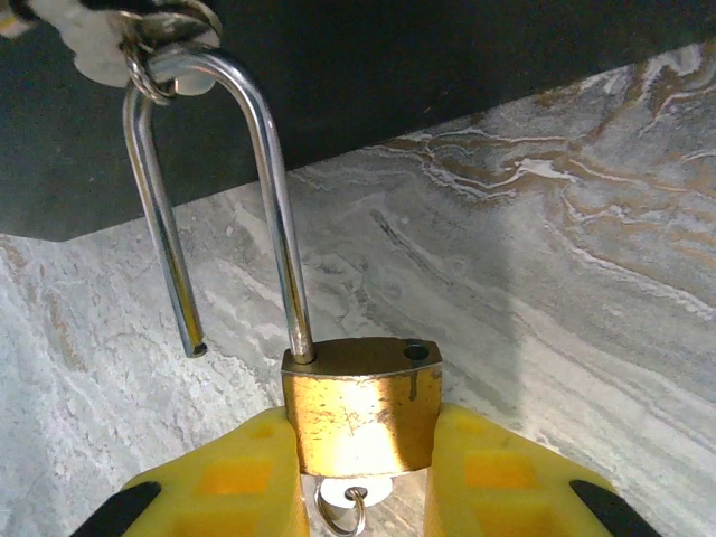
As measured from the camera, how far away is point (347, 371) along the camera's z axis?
78mm

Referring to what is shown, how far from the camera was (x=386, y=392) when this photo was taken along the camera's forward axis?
0.077 metres

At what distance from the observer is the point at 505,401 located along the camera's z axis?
92 mm

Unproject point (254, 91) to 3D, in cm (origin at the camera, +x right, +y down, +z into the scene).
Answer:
(-1.5, -2.6, 6.4)

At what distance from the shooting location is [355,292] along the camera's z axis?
10.9 centimetres

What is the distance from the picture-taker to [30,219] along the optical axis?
131mm

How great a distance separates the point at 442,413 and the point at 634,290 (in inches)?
1.75

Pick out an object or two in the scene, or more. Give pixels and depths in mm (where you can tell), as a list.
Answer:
- shackle (275,191): 71 mm
- key (338,492)
- padlock (361,408): 78 mm

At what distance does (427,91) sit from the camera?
9.0 centimetres

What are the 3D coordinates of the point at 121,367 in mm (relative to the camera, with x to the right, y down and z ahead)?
(-77, 32, 140)

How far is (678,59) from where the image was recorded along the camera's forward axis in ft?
0.280

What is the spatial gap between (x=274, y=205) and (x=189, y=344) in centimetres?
3.4

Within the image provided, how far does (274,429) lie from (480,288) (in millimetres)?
52

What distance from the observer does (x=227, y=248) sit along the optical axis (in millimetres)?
127

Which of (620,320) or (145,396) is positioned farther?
(145,396)

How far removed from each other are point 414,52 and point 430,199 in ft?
0.114

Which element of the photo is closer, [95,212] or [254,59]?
[254,59]

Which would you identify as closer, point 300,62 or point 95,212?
point 300,62
